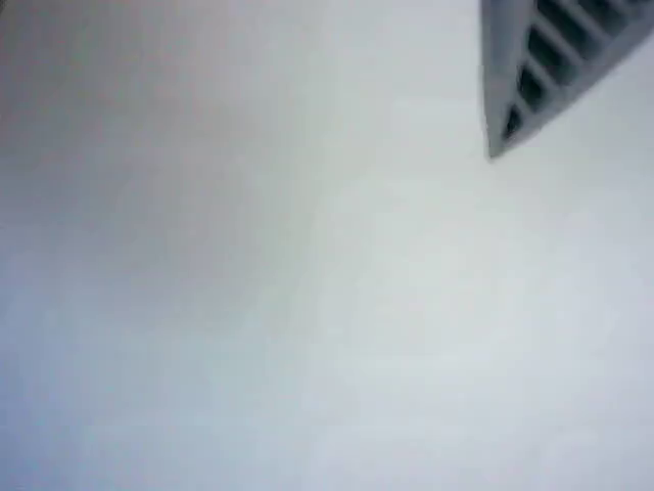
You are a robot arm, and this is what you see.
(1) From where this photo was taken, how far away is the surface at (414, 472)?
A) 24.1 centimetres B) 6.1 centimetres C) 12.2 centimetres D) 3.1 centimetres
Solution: A)
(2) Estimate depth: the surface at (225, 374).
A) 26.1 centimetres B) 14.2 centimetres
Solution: A)
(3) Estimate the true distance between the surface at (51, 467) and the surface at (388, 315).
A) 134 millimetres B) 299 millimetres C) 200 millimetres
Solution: C)
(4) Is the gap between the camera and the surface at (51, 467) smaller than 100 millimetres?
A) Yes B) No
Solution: B)
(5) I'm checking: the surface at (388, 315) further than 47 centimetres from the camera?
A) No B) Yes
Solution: A)
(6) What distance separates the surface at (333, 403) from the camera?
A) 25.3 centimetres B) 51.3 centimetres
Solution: A)
